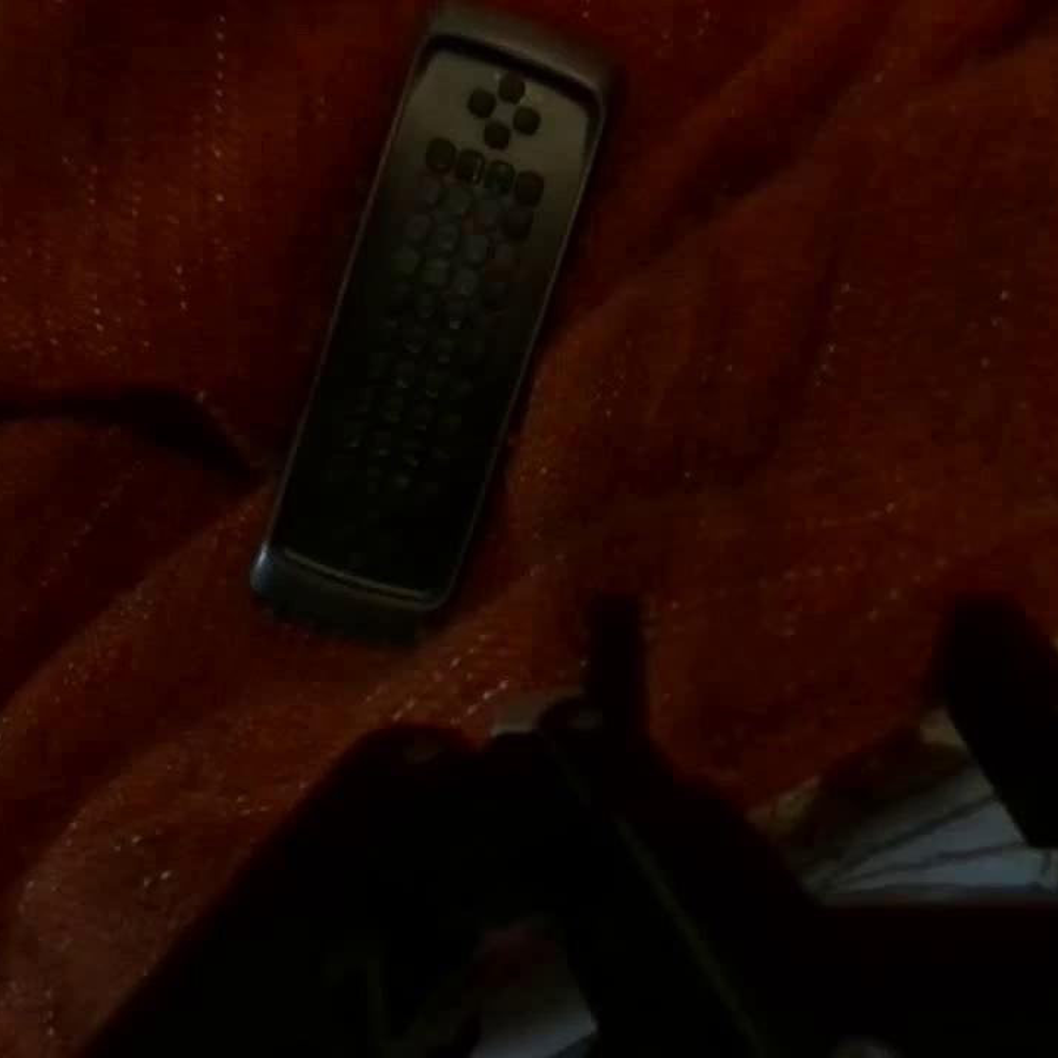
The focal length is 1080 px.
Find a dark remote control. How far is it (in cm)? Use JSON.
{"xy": [426, 338], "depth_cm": 26.9}
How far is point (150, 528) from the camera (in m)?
0.284
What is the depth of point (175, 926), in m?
0.201
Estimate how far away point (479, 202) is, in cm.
26.6
